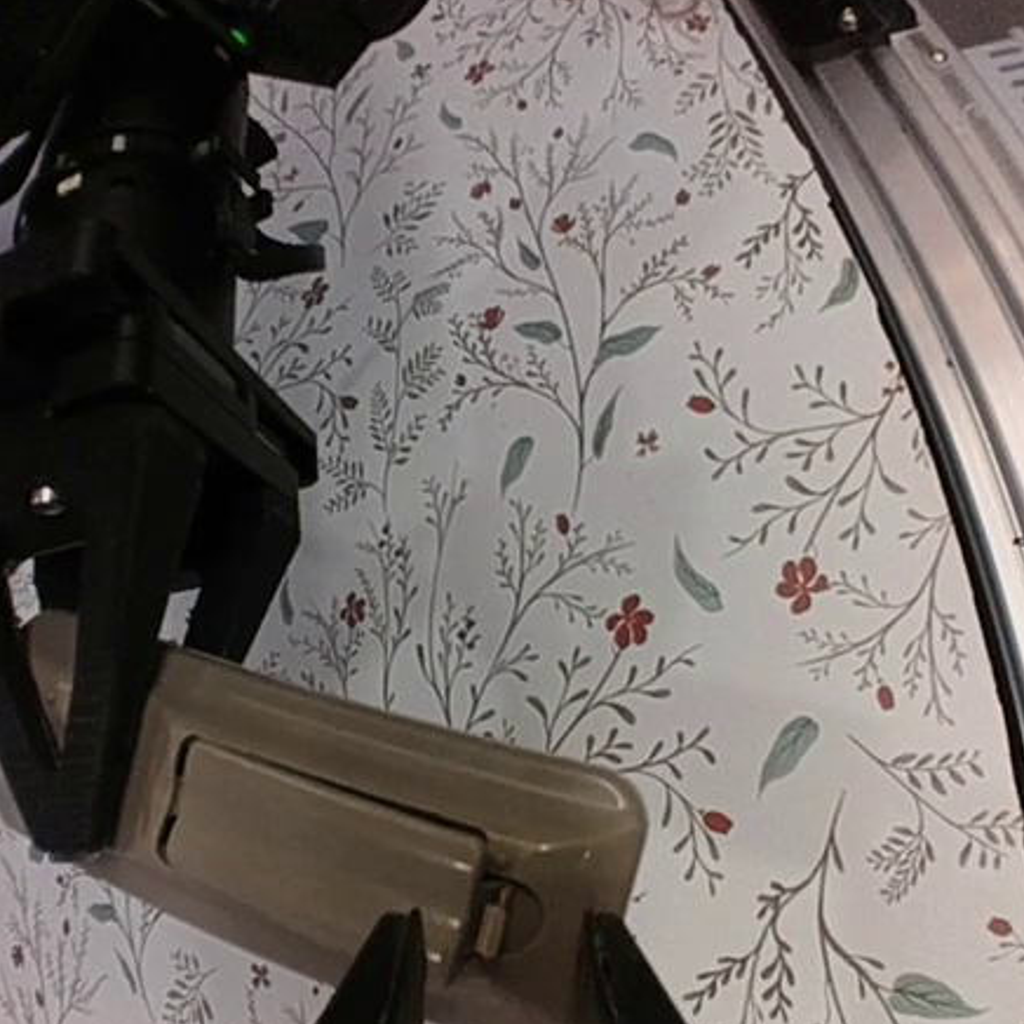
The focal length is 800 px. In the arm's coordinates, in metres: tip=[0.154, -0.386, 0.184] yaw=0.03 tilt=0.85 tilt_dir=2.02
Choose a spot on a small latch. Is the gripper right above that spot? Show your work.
Small latch: pixel (496, 914)
Spot straight below the gripper: (548, 932)
Offset right in the image ≈ -0.008 m
Offset up in the image ≈ 0.003 m
Image right, in the arm's axes = (cos(yaw), sin(yaw)) = (cos(0.03), sin(0.03)) = (1.000, 0.030)
Image up, in the arm's axes = (-sin(yaw), cos(yaw)) = (-0.030, 1.000)
Move = offset right × image right + offset up × image up = -0.008 × (1.000, 0.030) + 0.003 × (-0.030, 1.000) = (-0.008, 0.003) m
Target = tip + move = (0.154, -0.386) + (-0.008, 0.003) = (0.146, -0.383) m
Distance to move = √((-0.008)² + 0.003²) = 0.009 m
Lined up (within 0.02 m)? 0.009 < 0.02, so yes
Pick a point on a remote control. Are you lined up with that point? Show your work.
Remote control: pixel (341, 834)
Spot straight below the gripper: (548, 932)
Offset right in the image ≈ -0.031 m
Offset up in the image ≈ 0.014 m
Image right, in the arm's axes = (cos(yaw), sin(yaw)) = (cos(0.03), sin(0.03)) = (1.000, 0.030)
Image up, in the arm's axes = (-sin(yaw), cos(yaw)) = (-0.030, 1.000)
Move = offset right × image right + offset up × image up = -0.031 × (1.000, 0.030) + 0.014 × (-0.030, 1.000) = (-0.031, 0.013) m
Target = tip + move = (0.154, -0.386) + (-0.031, 0.013) = (0.123, -0.373) m
Distance to move = √((-0.031)² + 0.013²) = 0.034 m
Lined up (within 0.02 m)? 0.034 ≥ 0.02, so no
